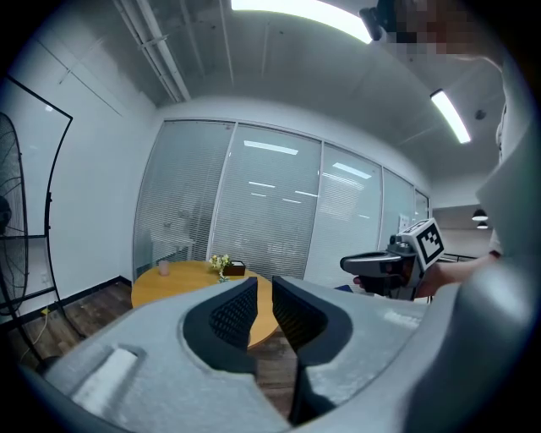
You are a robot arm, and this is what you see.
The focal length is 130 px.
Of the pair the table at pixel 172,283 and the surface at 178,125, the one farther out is the surface at 178,125.
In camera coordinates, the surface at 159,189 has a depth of 1.3 m.
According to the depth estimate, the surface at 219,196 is 1.3 m from the camera.
